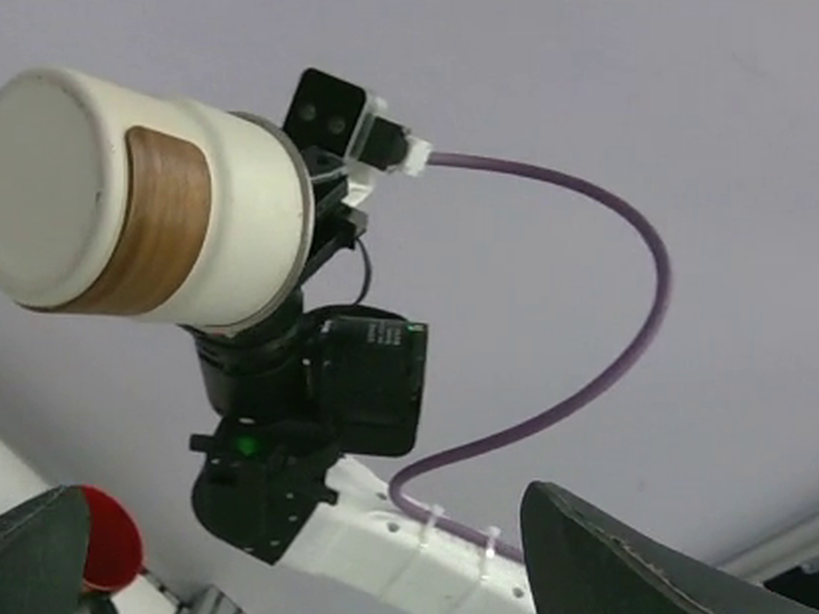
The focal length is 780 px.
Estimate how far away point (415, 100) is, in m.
0.656
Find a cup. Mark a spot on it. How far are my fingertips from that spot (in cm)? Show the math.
Where the fingertips would meet: pixel (300, 502), depth: about 14.9 cm
Cup: pixel (136, 202), depth: about 20.0 cm
Ahead = object depth - fingertip depth = 20.0 - 14.9 = 5.1 cm
Right of the fingertips: about -4.2 cm
Down from the fingertips: about -7.0 cm
Straight-line distance = sqrt(ahead^2 + right^2 + down^2) = sqrt(5.1^2 + (-4.2)^2 + (-7.0)^2) = 9.6 cm
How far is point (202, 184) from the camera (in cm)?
21.7
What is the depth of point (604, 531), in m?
0.114
